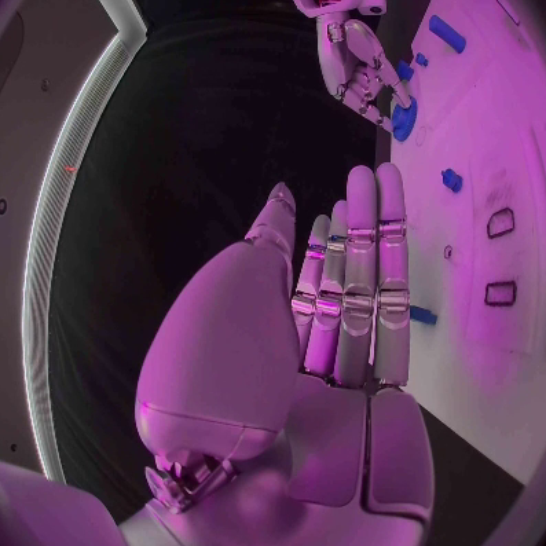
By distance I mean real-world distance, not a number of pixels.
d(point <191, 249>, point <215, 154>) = 29.2 centimetres
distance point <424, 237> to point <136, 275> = 85.5 centimetres
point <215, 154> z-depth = 61.3 centimetres
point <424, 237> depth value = 16.3 centimetres
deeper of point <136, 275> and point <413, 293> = Point <136, 275>
